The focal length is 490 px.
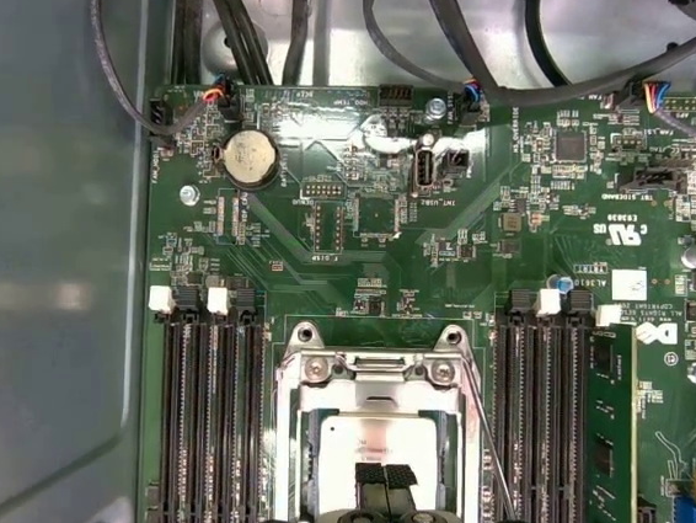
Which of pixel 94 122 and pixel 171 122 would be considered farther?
pixel 171 122

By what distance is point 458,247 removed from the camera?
0.186 m

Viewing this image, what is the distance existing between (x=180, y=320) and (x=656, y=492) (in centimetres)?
18.8

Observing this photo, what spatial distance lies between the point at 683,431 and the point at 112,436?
208 millimetres

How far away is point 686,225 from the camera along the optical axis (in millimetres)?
185

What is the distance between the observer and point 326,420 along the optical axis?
6.81 inches

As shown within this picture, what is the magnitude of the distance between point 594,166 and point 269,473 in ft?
0.555

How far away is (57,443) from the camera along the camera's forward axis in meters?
0.136

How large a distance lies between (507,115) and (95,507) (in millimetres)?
202

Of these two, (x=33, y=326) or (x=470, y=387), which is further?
(x=470, y=387)

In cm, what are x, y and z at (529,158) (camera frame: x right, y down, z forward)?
(6.9, -3.9, 18.8)

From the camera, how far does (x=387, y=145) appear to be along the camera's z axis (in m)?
0.189

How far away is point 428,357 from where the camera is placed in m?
0.177

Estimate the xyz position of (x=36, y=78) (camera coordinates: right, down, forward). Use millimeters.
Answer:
(-82, -48, 128)

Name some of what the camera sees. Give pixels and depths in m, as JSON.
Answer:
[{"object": "cpu cover", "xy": [379, 371], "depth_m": 0.177}]

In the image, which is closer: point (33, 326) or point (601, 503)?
point (33, 326)

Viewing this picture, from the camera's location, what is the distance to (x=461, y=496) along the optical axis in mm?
176

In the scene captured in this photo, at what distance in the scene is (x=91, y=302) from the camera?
6.09 inches
